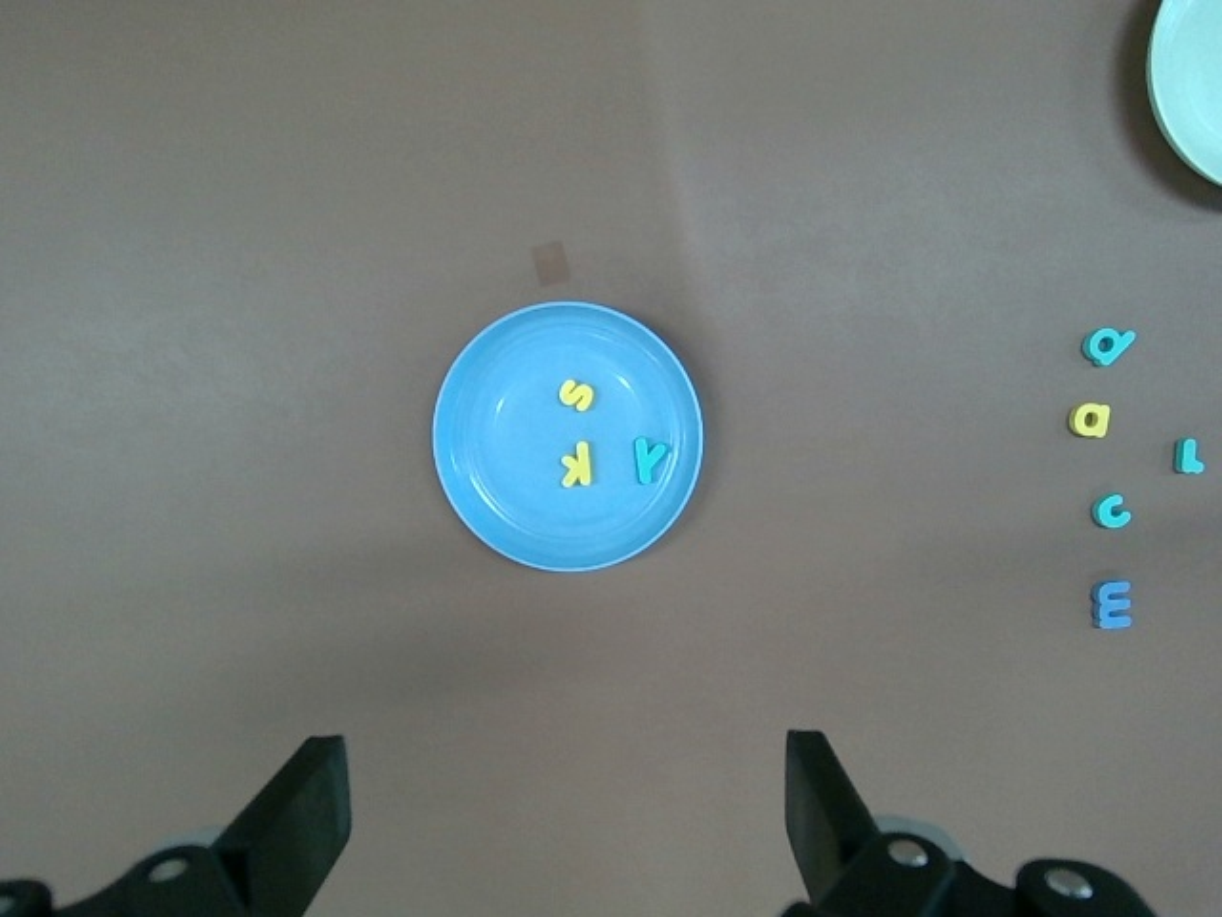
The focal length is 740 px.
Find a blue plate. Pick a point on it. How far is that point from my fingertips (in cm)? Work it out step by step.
Where the fingertips would meet: at (570, 746), depth ≈ 16.4 cm
Blue plate: at (510, 428), depth ≈ 55.9 cm
Ahead = object depth − fingertip depth = 55.9 − 16.4 = 39.5 cm
Right of the fingertips ≈ -7.0 cm
Down from the fingertips ≈ -9.1 cm
Distance = √(ahead² + right² + down²) = √(39.5² + (-7.0)² + (-9.1)²) = 41.1 cm
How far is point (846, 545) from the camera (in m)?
0.567
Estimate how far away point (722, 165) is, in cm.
53.9
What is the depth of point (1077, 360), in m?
0.546
